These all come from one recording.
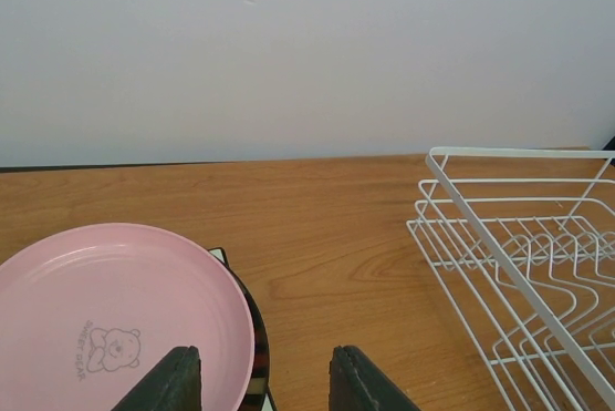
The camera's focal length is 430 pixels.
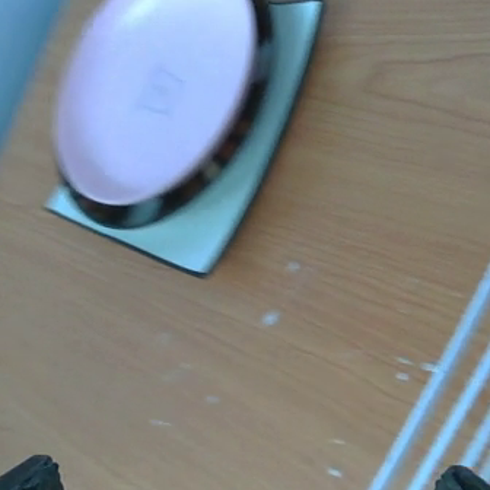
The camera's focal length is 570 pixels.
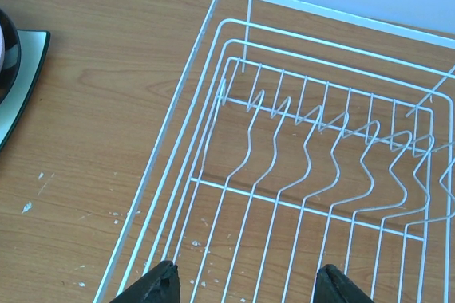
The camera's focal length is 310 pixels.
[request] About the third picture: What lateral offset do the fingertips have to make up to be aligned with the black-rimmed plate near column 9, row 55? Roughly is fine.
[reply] 28 cm to the left
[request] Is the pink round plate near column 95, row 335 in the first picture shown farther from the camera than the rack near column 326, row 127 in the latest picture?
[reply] no
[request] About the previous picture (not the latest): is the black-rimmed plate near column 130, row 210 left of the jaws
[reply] yes
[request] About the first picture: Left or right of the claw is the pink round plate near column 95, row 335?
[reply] left
